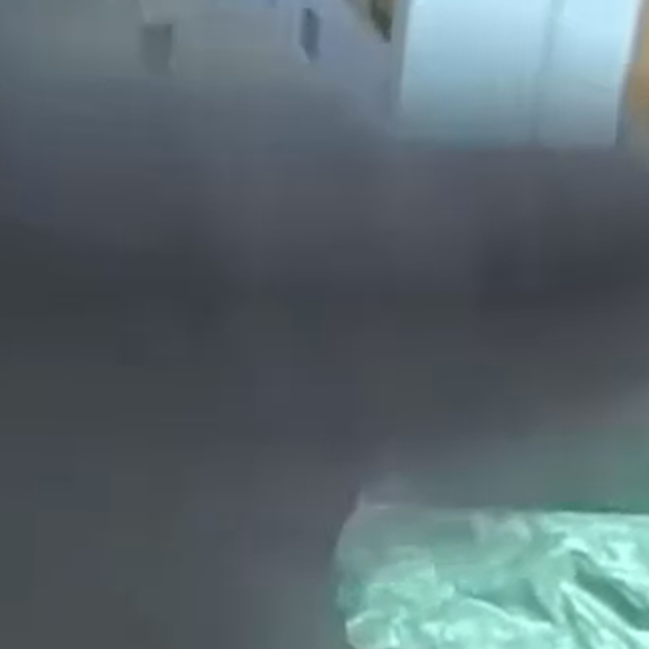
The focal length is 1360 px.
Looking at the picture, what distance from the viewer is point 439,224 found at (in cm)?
157.9

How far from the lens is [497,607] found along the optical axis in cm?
130.2

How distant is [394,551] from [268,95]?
755 mm

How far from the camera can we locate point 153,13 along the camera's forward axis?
2.029 metres

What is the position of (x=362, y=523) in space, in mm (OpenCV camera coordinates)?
(38, 201, 1404)

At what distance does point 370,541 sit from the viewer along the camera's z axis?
4.530 feet

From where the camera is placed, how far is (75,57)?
2306mm

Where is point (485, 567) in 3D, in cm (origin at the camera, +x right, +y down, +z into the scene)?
(15.4, 23.3, 134.1)

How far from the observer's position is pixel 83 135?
2323 mm

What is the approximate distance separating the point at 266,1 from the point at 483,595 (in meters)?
0.908

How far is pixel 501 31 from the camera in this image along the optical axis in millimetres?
1468

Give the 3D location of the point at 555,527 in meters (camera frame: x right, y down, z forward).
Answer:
(0.227, 0.199, 1.375)

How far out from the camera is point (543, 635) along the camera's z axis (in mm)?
1284

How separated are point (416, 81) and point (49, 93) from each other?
103.2 centimetres

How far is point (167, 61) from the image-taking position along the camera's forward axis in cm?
201.4
